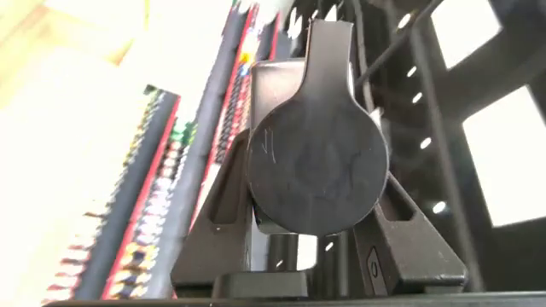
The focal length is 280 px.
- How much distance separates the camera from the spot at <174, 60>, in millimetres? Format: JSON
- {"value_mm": 854}
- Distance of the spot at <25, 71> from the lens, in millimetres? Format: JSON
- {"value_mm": 630}
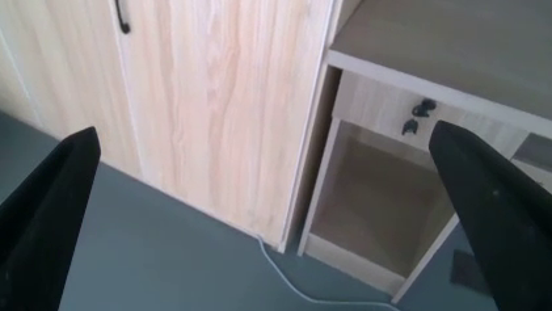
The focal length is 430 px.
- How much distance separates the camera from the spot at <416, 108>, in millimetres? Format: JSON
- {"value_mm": 654}
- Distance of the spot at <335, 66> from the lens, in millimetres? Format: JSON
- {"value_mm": 654}
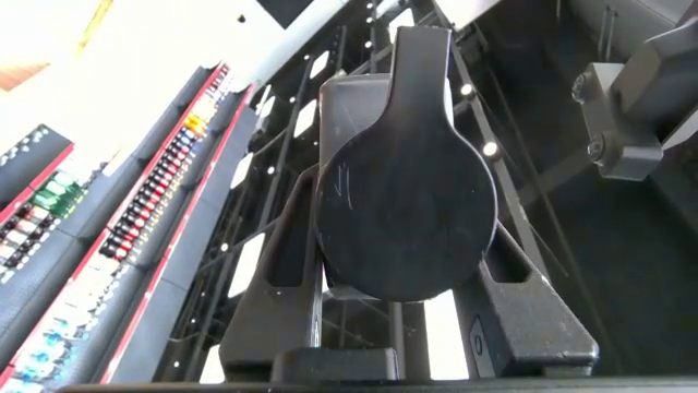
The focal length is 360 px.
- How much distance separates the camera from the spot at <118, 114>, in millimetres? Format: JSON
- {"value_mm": 800}
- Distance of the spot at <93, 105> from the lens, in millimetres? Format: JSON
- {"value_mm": 785}
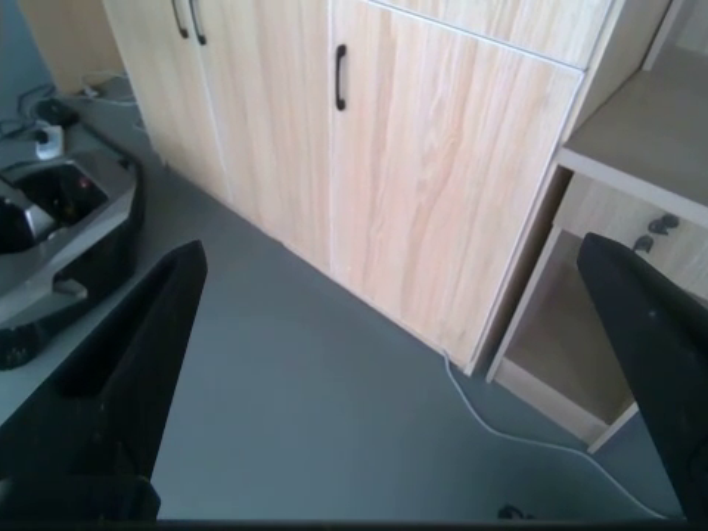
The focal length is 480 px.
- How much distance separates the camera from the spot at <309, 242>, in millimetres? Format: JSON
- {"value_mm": 1153}
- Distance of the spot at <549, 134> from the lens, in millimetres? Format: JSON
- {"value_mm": 649}
